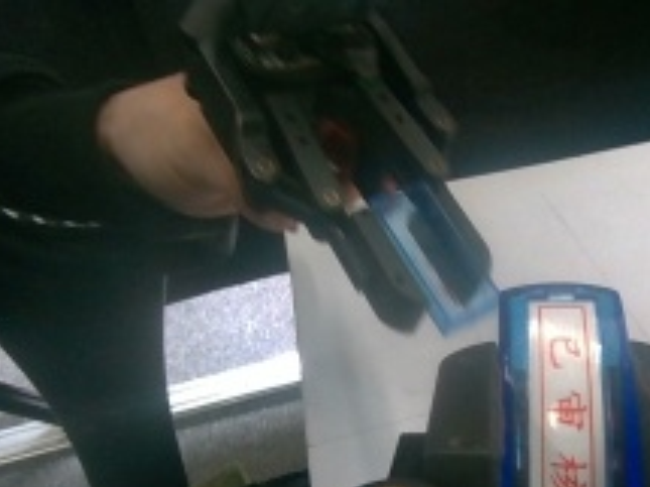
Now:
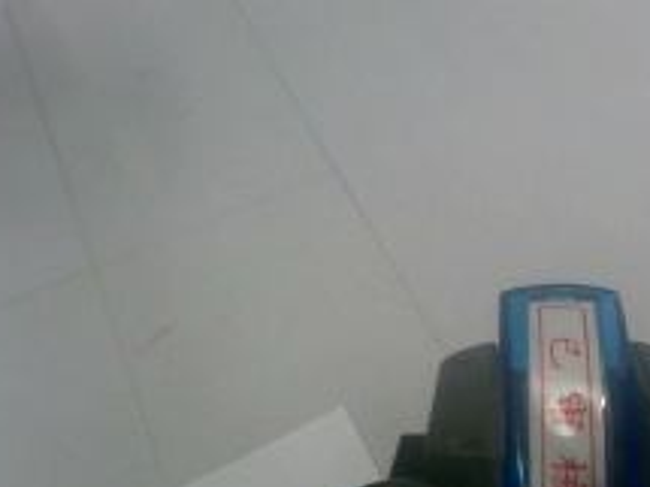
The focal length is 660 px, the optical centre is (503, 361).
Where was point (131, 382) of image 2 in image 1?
hidden
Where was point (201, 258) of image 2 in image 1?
hidden
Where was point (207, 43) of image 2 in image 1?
[564, 268]
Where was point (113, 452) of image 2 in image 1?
out of view
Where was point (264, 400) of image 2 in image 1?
out of view
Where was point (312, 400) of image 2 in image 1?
out of view
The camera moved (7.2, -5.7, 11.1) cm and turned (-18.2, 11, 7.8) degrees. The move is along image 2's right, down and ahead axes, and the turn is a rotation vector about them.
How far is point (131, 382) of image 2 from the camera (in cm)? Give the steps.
Same point in image 1: hidden, so can't triangulate
Depth by eye ≈ 20.8 cm
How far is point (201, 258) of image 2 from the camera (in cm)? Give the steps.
Same point in image 1: hidden, so can't triangulate
Depth by eye ≈ 23.1 cm
